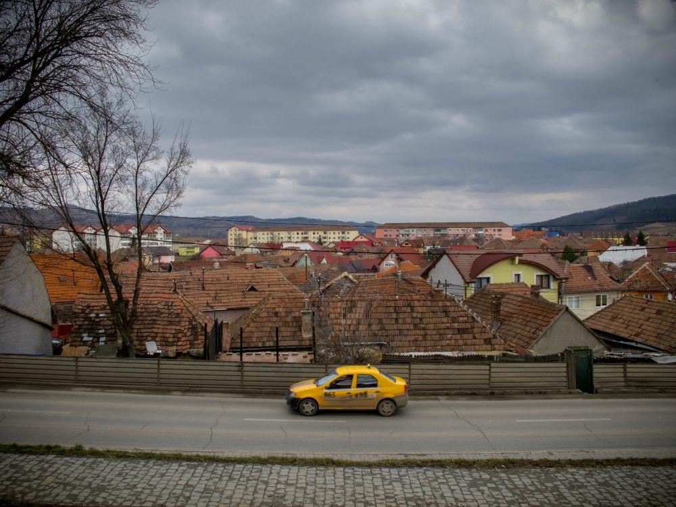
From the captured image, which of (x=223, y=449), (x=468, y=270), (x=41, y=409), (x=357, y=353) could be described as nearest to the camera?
(x=223, y=449)

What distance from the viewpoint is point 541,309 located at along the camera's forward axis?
882 inches

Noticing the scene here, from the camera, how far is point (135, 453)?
401 inches

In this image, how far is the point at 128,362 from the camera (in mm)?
16391

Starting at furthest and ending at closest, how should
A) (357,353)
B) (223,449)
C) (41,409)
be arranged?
(357,353) → (41,409) → (223,449)

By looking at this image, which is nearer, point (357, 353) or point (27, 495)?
point (27, 495)

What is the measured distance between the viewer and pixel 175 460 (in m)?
9.95

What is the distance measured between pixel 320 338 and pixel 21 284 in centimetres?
1273

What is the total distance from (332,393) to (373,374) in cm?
120

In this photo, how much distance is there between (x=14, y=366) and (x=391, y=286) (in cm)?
2016

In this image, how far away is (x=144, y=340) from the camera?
21.4 m

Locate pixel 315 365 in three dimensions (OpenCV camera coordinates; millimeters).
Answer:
(-705, 3481, 15719)

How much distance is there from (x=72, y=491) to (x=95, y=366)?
28.9ft

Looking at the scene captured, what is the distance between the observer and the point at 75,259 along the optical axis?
17.5 metres

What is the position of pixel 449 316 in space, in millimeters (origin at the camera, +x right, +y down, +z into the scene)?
(4801, 2729, 21812)

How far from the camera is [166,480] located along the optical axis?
29.3ft

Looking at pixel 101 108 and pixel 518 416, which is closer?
pixel 101 108

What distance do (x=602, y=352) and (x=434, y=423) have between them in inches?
490

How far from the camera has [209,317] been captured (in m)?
25.8

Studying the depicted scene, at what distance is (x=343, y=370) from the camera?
13.9 metres

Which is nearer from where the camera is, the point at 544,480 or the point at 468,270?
the point at 544,480

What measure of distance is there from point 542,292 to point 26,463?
33959 mm

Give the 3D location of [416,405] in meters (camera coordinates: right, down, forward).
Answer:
(2.29, 4.46, 14.80)
